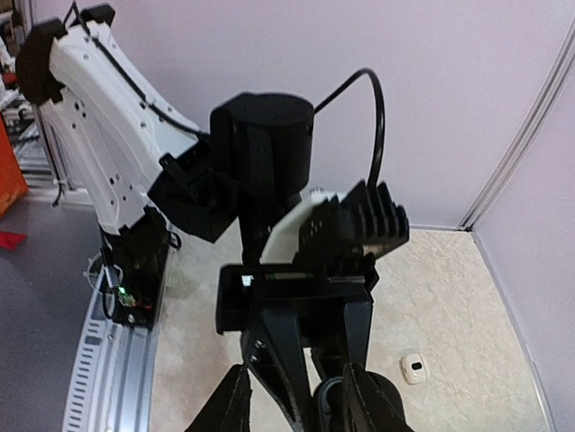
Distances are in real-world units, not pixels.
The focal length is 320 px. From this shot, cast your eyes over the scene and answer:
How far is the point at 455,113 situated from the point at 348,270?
21.11 inches

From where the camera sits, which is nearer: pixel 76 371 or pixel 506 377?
pixel 76 371

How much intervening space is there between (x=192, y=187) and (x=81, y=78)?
0.156 m

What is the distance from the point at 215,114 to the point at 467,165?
0.650m

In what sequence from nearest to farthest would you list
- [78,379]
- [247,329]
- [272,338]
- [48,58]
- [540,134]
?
[272,338] → [247,329] → [48,58] → [78,379] → [540,134]

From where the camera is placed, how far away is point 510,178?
642mm

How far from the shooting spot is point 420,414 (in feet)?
1.342

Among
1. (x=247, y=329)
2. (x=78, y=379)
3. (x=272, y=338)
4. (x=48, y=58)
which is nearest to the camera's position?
(x=272, y=338)

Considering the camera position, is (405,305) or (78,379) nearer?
(78,379)

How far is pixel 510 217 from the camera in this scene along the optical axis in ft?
2.088

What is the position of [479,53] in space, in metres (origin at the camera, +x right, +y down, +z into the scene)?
(0.352, -0.298, 0.459)

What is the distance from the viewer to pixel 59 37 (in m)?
0.214

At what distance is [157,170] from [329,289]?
0.172 meters

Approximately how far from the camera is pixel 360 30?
43.7 centimetres

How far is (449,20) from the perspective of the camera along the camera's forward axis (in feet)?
1.370

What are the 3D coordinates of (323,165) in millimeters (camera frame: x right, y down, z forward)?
(71, -100, 630)

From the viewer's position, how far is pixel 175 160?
257 millimetres

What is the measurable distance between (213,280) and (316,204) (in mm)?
437

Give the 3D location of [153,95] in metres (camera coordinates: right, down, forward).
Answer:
(-0.126, -0.113, 0.268)

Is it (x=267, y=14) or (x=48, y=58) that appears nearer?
(x=48, y=58)

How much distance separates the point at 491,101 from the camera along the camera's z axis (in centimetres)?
53.4

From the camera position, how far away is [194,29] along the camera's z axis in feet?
1.381

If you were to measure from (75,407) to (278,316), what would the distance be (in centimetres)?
40.8
